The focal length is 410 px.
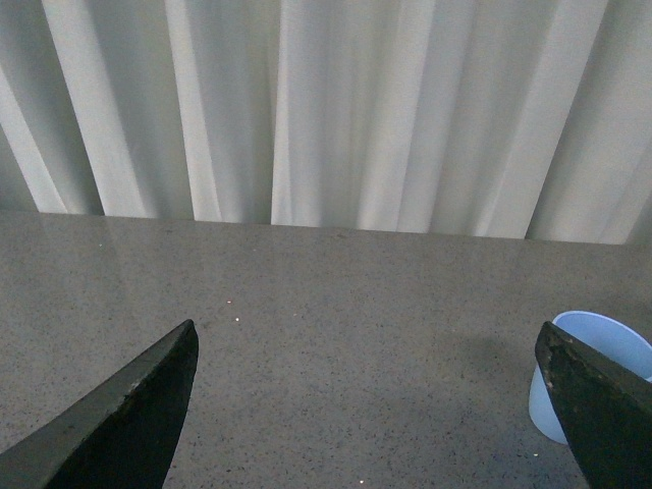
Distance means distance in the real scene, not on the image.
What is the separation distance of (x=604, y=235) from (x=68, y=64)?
86.1 cm

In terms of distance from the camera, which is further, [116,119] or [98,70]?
[116,119]

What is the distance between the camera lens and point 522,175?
0.61 m

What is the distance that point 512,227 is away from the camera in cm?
67.3

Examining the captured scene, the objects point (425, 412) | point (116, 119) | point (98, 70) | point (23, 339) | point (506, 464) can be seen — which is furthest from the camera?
point (116, 119)

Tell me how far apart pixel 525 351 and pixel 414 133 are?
0.33 m

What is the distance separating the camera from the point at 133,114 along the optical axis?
595mm

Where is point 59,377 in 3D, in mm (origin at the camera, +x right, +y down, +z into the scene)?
(-266, 127, 403)

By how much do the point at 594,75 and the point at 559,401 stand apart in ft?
2.03

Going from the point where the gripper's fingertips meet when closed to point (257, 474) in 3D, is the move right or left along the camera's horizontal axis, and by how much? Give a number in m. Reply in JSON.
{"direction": "left", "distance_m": 0.065}

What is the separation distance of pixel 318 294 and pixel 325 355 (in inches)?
4.22

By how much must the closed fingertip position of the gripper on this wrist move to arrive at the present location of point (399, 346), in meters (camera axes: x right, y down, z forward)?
(0.075, 0.088, 0.358)

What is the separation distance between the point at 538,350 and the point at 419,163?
54.4cm

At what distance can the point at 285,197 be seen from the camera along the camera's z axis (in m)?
0.65

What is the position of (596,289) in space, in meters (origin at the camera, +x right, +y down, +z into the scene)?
(0.384, 0.056, 0.570)

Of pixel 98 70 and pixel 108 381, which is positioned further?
pixel 98 70

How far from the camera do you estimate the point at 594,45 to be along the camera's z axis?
0.53 meters

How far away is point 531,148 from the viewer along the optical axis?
1.915 ft

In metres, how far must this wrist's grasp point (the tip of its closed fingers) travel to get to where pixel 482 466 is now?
0.32

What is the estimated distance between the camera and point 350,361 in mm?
438

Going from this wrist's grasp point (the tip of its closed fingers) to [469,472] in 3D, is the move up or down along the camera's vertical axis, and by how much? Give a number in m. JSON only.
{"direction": "down", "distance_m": 0.165}

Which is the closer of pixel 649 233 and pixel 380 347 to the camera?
pixel 380 347

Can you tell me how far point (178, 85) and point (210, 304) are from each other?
0.977 feet

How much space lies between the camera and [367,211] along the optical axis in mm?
674

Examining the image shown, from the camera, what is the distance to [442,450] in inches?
13.95

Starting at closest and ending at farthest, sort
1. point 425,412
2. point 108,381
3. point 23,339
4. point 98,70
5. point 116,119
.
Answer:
1. point 108,381
2. point 425,412
3. point 23,339
4. point 98,70
5. point 116,119

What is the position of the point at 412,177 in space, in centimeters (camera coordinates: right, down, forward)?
(13.4, -11.2, 62.9)
